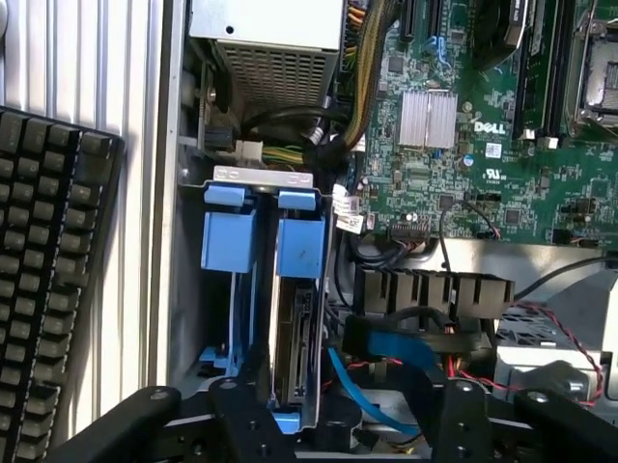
Operator: Of pixel [423, 178] and the disk seen at [297, 329], is the latter farther from the camera?
Robot: Nope
Operator: Compute the depth of pixel [380, 377] in camera coordinates. Roughly is fine.
Robot: Approximately 232 millimetres
Operator: Report the depth difference of pixel [431, 244] with respect to pixel [208, 69]. Roughly is fine.
Robot: Approximately 146 millimetres
Operator: How far is pixel [193, 427] from where the picture was taken? Roughly is fine.
Robot: Approximately 90 millimetres
Operator: Guess how far pixel [559, 44] is from the lens. Roughly is fine.
Robot: Approximately 304 millimetres
Operator: What's the depth of pixel [55, 49] in this frame? Roughly is fine.
Robot: Approximately 314 millimetres
